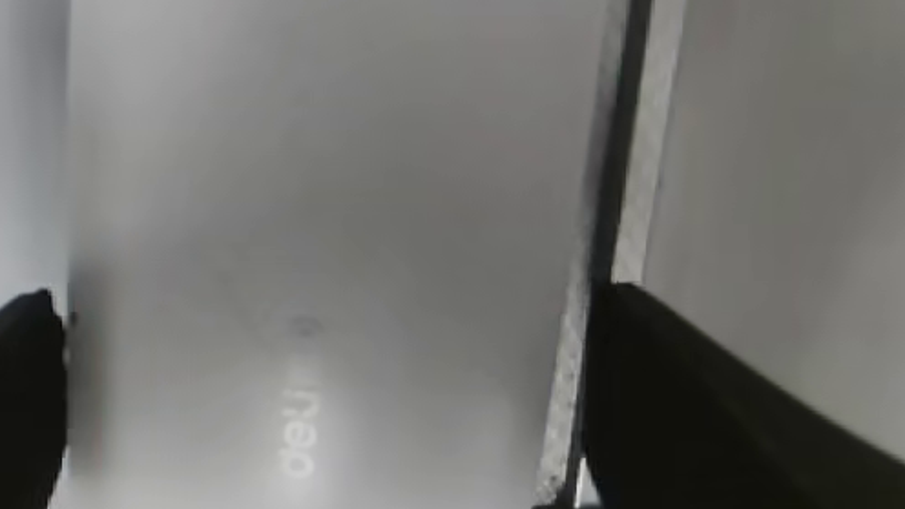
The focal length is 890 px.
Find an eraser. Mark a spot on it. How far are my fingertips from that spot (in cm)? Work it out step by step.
Where the fingertips would meet: pixel (320, 349), depth ≈ 12.1 cm
Eraser: pixel (325, 232), depth ≈ 11.3 cm
Ahead = object depth - fingertip depth = 11.3 - 12.1 = -0.8 cm
Right of the fingertips ≈ 0.1 cm
Down from the fingertips ≈ -1.7 cm
Distance = √(ahead² + right² + down²) = √((-0.8)² + 0.1² + (-1.7)²) = 1.9 cm
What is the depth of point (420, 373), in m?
0.119
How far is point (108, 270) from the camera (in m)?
0.113
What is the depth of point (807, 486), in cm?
7.4
